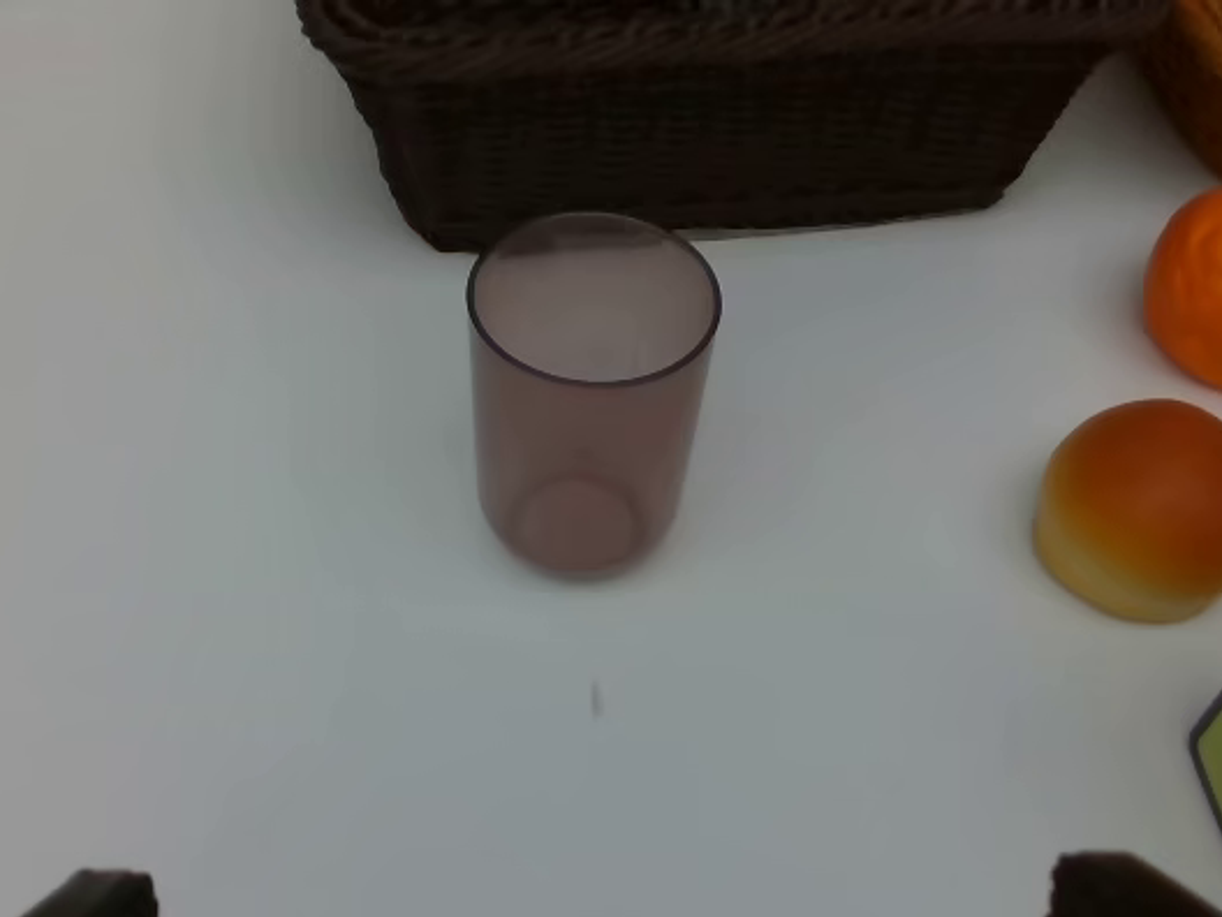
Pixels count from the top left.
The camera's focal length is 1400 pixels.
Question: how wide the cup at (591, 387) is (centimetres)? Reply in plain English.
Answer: I'd estimate 6.2 centimeters.

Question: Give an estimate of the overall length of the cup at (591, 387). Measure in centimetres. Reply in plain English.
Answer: I make the cup at (591, 387) about 10.8 centimeters.

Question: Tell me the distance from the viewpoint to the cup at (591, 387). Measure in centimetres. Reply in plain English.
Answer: Estimated at 35.1 centimeters.

